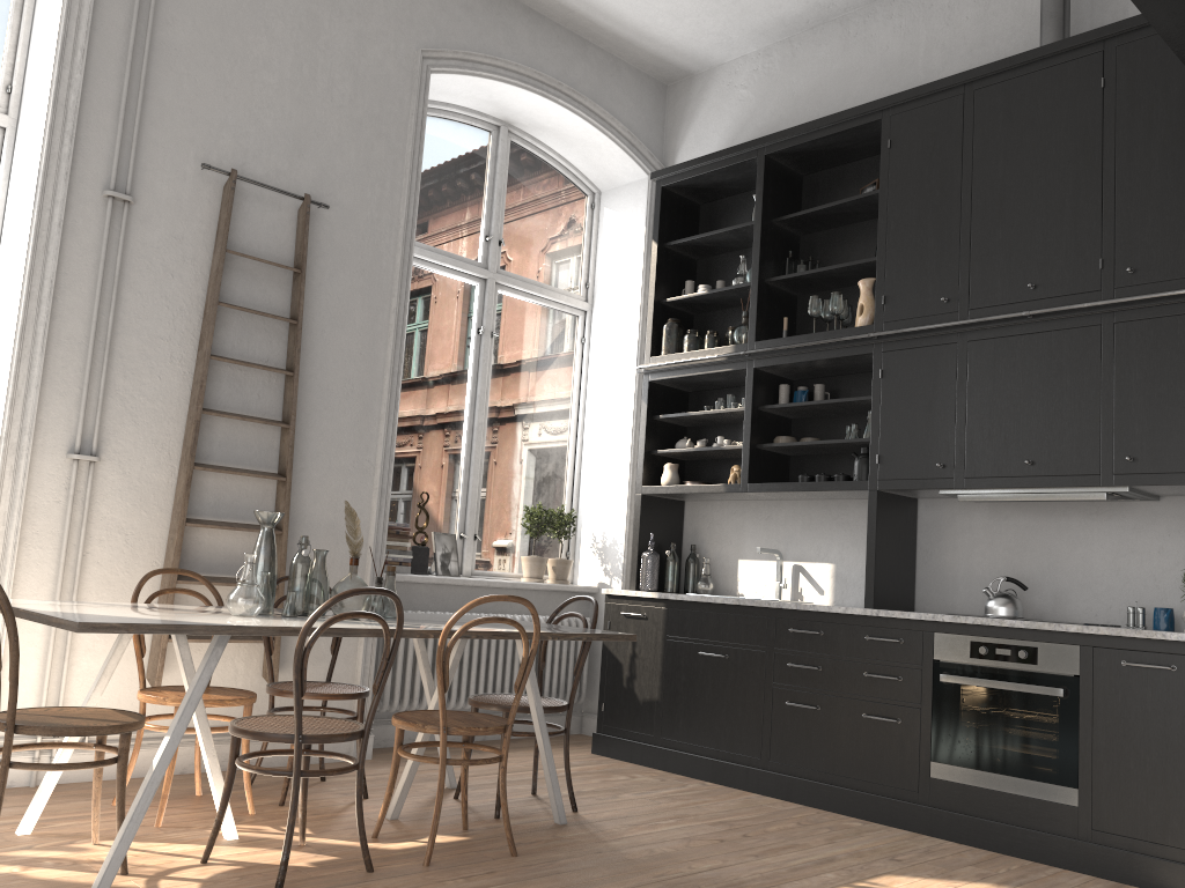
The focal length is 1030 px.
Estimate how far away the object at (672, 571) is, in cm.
628.8
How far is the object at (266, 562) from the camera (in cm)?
390.1
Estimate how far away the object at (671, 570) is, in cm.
616.5
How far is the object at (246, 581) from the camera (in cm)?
360.2
